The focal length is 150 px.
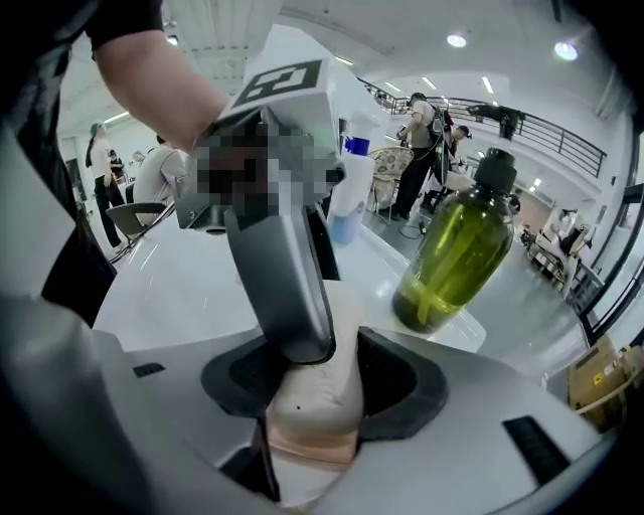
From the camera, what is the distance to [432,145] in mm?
1105

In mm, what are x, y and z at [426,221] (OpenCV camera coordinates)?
(1349, -406, 1775)

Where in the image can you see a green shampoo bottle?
(459, 256)

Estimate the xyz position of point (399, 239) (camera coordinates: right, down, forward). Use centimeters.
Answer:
(69.3, -11.5, 130.2)

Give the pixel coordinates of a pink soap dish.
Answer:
[303,442]

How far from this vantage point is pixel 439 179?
1179mm

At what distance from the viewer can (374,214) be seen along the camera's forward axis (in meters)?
1.682

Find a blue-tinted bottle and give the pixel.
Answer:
[347, 197]

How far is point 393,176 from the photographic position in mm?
1214

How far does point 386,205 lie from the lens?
1694mm

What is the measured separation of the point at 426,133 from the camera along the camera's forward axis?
1069mm

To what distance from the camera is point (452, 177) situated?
64.48 inches

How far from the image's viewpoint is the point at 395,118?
4323mm

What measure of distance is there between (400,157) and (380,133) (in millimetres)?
4586
